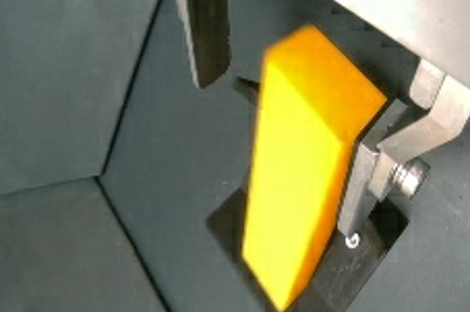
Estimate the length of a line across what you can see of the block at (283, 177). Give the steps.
Real size ≈ 15.0 cm
Endpoints: (248, 265), (337, 49)
Size in pixels = √((337 - 248)² + (265 - 49)²) = 234 px
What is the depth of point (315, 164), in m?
0.14
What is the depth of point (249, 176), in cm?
28.6
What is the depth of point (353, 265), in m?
0.24
